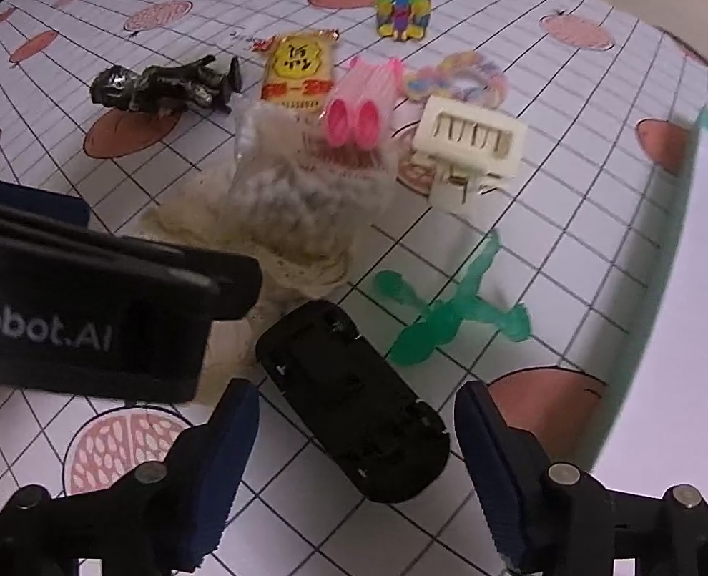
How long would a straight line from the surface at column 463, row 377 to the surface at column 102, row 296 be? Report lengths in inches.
5.3 in
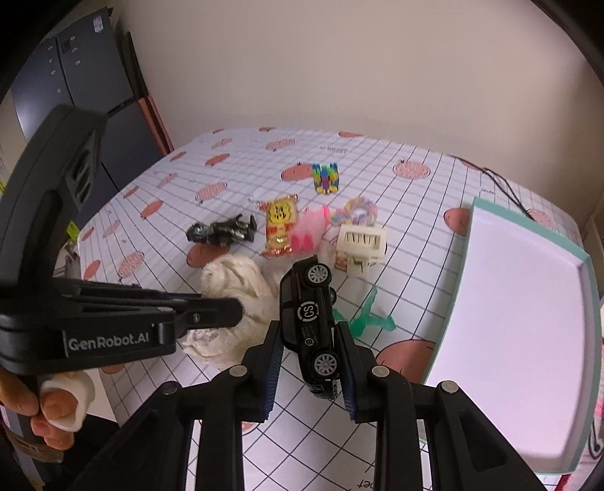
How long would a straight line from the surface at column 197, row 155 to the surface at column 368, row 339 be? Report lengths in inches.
27.7 in
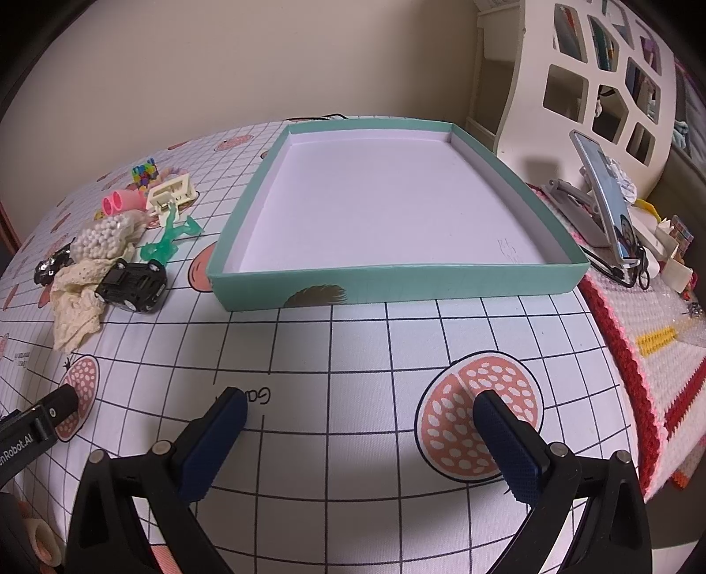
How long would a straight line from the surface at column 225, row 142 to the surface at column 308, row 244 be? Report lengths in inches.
14.3 in
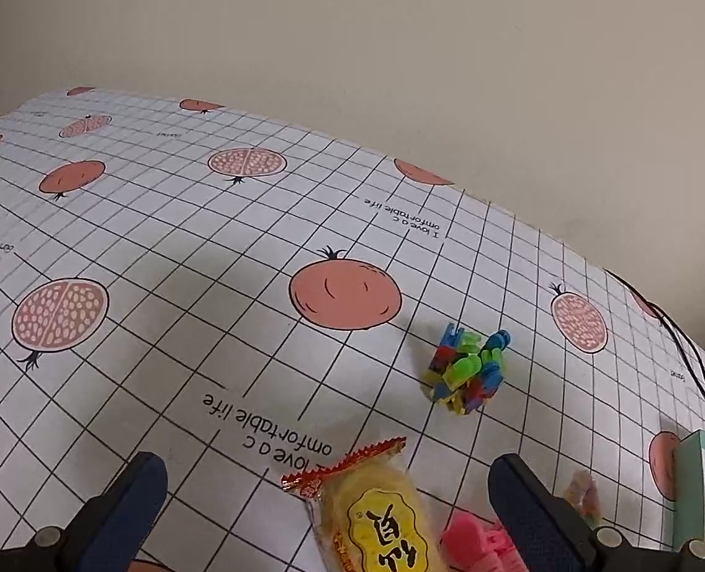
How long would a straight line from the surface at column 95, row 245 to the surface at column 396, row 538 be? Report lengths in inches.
10.2 in
